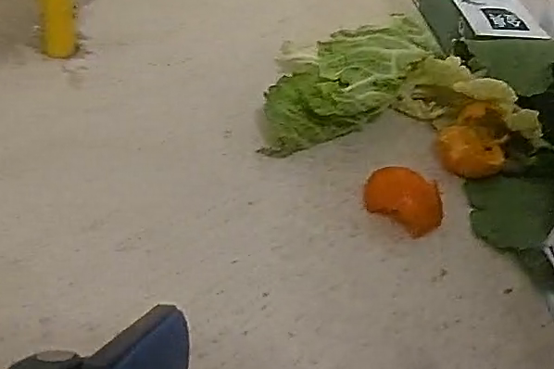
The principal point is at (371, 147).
**Find the peel in the camera frame (x right, y down, z forward) and report its coordinates in m.**
0.015, 0.016, 0.310

